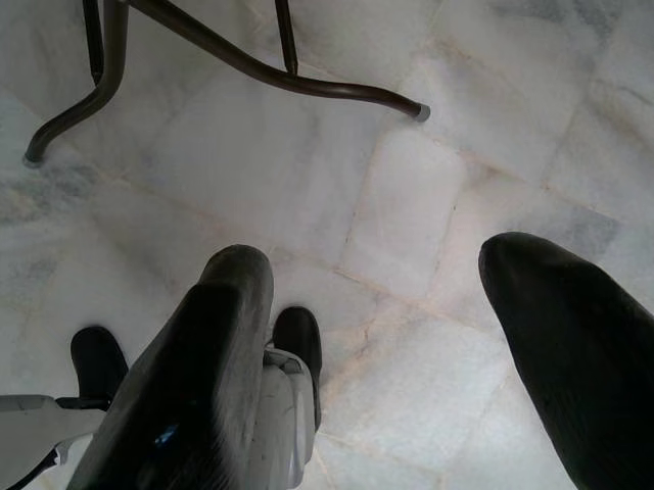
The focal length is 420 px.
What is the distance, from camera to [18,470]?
356mm

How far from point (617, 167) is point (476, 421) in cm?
44.8

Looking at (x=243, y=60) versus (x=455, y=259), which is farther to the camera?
(x=455, y=259)

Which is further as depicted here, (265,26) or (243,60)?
(265,26)

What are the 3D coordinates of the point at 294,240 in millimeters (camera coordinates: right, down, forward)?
(-50, 0, 636)

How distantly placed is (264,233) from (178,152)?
18.5 centimetres

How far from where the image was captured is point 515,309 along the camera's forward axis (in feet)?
0.286

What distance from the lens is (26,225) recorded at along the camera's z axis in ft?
2.091

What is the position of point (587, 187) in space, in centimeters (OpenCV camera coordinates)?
(40.4, -8.3, 64.1)

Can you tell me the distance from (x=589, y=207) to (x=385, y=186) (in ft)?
1.042

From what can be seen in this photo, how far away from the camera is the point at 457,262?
632mm

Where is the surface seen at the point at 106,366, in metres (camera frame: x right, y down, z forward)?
(-0.313, 0.180, 0.585)

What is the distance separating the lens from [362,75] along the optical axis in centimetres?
65.2

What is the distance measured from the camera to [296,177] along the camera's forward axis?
2.107 ft

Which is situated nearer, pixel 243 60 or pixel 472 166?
pixel 243 60

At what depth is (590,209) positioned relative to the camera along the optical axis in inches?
25.15

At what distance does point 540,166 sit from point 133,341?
0.681 metres

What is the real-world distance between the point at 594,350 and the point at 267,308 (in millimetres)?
65

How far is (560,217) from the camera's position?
0.638 m

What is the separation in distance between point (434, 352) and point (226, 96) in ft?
1.674

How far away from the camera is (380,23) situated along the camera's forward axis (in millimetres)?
658
